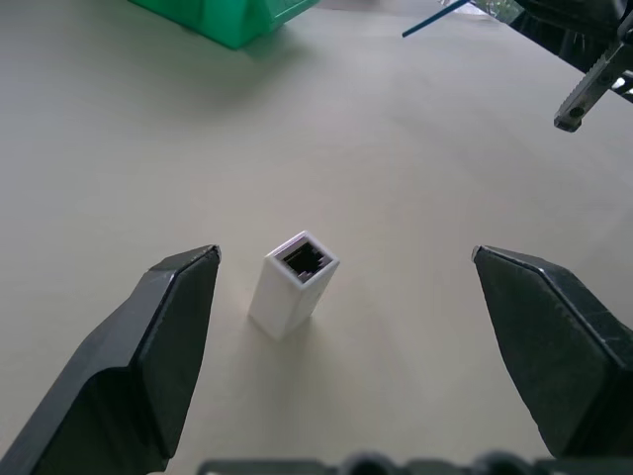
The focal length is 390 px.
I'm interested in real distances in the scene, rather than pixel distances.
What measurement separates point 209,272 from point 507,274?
0.07m

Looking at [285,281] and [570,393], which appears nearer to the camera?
[570,393]

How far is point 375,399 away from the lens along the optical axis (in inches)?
5.77

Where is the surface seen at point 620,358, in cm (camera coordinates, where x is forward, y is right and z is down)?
(6.0, 4.7, 1.9)

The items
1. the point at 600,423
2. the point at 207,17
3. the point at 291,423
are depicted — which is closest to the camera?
the point at 600,423

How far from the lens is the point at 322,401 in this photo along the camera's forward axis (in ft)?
0.46

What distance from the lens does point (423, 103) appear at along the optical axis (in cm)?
31.7

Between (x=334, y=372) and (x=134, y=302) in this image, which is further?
(x=334, y=372)

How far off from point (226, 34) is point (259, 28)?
0.03 meters

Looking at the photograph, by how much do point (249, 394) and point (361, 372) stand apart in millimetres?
44

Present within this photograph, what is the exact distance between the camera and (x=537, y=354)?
77mm

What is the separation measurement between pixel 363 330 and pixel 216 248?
8.4 centimetres

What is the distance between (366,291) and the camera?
0.582 ft

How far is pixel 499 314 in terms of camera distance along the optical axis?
93mm

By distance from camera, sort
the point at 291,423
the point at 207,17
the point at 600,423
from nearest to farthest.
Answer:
the point at 600,423 → the point at 291,423 → the point at 207,17

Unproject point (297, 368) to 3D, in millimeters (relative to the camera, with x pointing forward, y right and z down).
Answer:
(146, -7, 49)

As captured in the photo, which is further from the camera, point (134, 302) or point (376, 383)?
point (376, 383)

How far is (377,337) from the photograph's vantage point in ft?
0.54

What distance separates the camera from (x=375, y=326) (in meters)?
0.17

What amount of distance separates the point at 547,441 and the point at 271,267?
0.295 feet

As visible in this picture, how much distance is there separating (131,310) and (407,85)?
1.045ft

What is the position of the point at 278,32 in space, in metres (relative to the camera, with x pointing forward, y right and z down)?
(0.316, -0.031, -0.169)

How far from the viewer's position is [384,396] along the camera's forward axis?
5.83 inches
